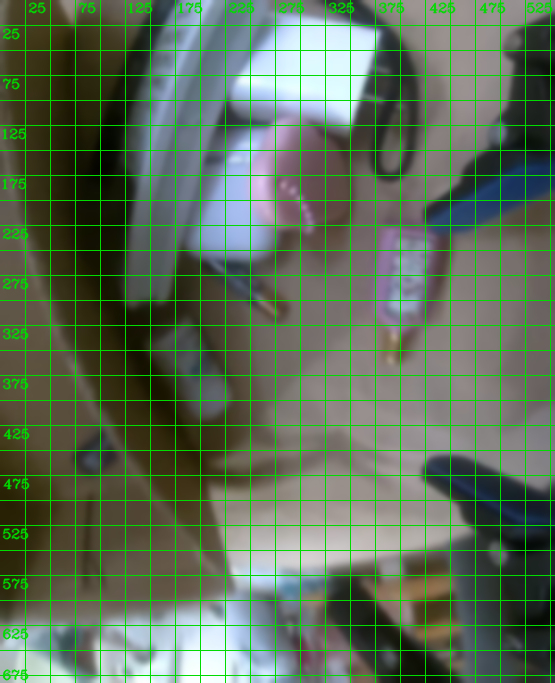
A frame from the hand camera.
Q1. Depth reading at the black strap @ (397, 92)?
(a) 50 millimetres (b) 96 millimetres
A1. b

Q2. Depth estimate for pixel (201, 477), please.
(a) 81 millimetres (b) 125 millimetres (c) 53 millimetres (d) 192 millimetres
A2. d

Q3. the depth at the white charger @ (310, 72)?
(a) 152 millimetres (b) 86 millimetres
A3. b

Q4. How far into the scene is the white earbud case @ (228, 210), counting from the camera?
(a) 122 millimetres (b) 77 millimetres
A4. a

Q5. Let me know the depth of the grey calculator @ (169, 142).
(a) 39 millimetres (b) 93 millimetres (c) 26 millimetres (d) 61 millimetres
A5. b

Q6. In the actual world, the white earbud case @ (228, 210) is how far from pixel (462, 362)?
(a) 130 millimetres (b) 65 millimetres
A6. a

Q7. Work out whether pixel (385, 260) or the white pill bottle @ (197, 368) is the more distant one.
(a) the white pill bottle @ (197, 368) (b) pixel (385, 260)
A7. a

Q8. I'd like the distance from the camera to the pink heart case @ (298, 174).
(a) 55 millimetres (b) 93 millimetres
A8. b

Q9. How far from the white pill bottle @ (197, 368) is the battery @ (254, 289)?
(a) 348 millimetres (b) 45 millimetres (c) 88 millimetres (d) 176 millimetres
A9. b

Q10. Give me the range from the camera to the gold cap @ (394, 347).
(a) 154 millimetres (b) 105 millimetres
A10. a

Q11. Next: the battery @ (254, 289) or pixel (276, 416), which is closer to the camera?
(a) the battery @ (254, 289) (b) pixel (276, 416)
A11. a

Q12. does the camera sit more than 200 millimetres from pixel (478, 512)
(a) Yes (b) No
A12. b

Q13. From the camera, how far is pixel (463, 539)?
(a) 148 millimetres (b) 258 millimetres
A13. b

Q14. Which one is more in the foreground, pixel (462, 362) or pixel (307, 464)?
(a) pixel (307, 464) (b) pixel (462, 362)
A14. b

